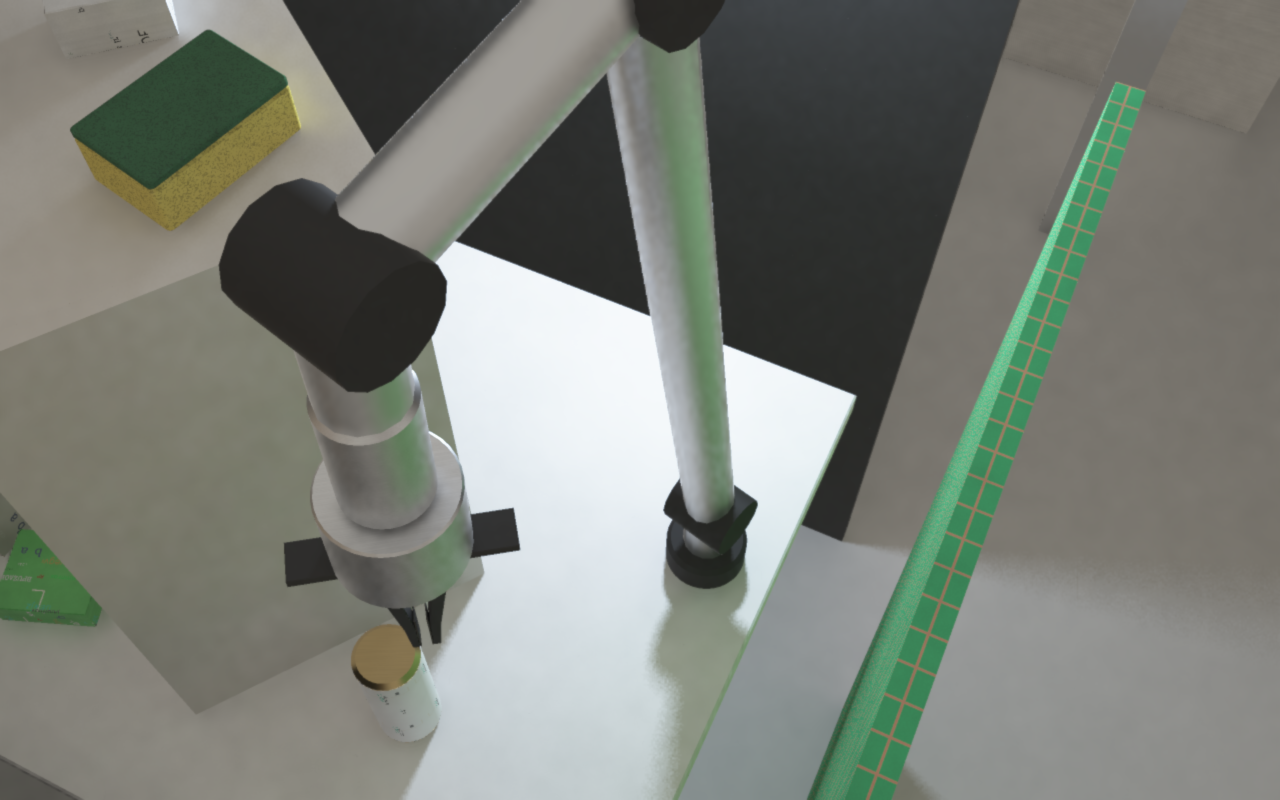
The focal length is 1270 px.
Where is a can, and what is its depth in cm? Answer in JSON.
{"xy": [396, 683], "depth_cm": 95.2}
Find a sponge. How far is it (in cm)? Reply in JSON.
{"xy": [187, 128], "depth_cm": 68.5}
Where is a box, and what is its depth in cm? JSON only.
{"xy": [43, 587], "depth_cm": 110.4}
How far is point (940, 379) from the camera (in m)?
2.236
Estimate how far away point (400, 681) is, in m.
0.953
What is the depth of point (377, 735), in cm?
106.5
